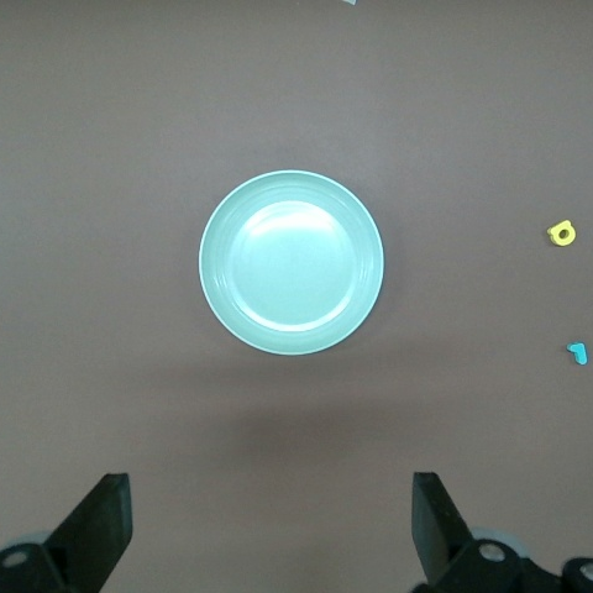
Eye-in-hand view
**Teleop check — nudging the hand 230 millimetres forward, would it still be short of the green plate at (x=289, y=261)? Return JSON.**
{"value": true}

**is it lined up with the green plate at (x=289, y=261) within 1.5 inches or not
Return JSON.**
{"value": false}

